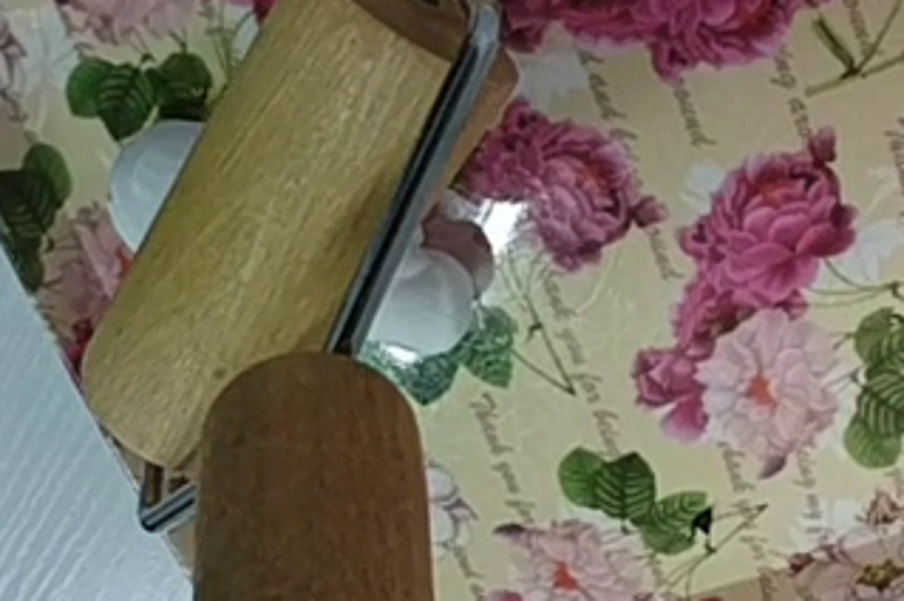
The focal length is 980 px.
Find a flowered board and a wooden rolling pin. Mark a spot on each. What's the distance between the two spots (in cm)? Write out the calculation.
Flowered board: at (766, 392), depth ≈ 18.4 cm
Wooden rolling pin: at (262, 233), depth ≈ 15.0 cm
Offset in the image plane ≈ 10.4 cm
Depth offset = 18.4 - 15.0 = 3.4 cm
Distance = √(offset in the image plane² + depth offset²) = √(10.4² + 3.4²) = 10.9 cm
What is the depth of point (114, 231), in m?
0.216
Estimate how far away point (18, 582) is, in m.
0.276
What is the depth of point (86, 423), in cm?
24.2
